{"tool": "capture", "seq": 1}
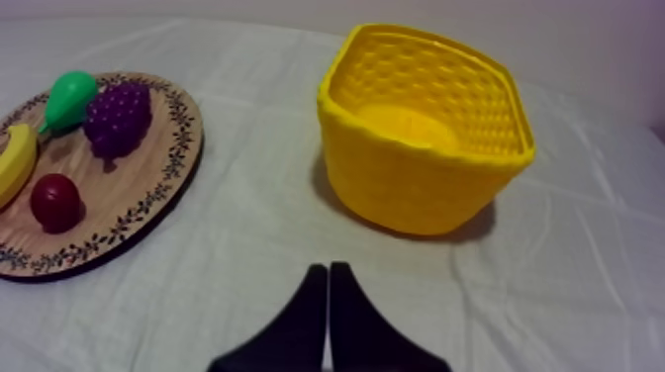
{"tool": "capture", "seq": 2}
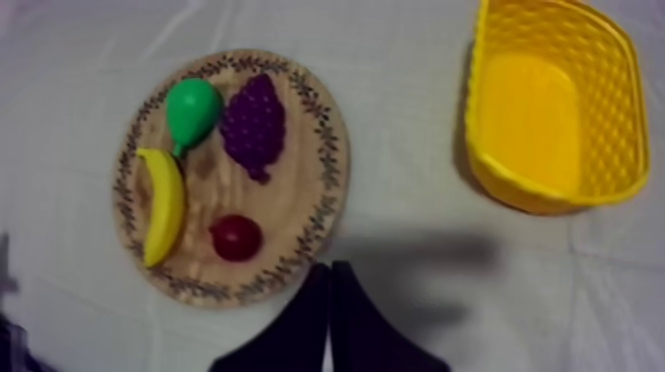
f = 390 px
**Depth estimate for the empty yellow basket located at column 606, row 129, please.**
13.4 in

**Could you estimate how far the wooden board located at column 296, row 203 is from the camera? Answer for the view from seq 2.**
15.6 in

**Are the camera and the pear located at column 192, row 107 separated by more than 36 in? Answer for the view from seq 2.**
no

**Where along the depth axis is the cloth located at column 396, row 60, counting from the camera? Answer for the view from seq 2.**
17.1 in

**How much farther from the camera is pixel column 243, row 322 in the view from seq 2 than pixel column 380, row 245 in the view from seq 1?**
2.1 in

